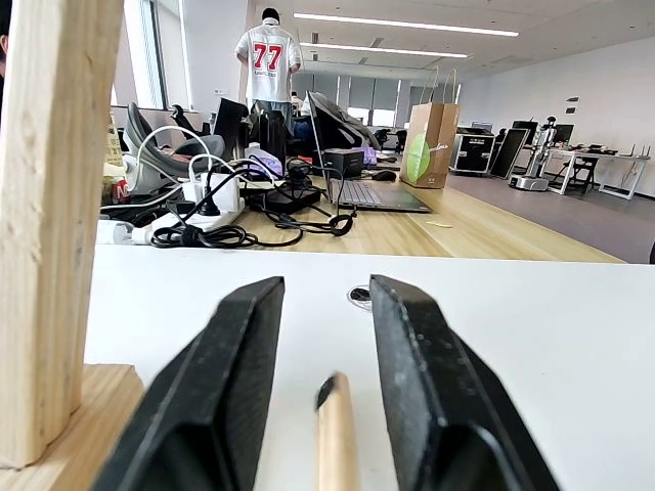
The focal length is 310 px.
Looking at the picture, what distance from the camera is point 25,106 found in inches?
4.07

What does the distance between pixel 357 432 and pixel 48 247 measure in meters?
0.18

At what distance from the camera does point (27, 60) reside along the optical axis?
0.10m

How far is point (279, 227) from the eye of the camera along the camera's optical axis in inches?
22.44

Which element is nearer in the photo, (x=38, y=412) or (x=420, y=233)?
(x=38, y=412)

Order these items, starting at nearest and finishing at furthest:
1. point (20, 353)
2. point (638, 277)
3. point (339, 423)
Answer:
point (20, 353) < point (339, 423) < point (638, 277)

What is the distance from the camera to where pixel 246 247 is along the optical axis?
1.535 ft

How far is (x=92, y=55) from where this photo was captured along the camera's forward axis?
114 mm

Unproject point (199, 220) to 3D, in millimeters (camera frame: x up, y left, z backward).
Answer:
(68, 202, -490)

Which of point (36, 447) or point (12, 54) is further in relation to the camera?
point (36, 447)

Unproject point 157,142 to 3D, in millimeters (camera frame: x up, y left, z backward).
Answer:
(216, 303, -556)

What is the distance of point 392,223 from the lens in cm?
64.5

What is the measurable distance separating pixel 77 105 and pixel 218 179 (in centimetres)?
43.8

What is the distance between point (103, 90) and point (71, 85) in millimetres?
15

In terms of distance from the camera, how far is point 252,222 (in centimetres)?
58.4

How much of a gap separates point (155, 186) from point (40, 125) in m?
0.57

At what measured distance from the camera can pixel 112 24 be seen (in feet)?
0.39
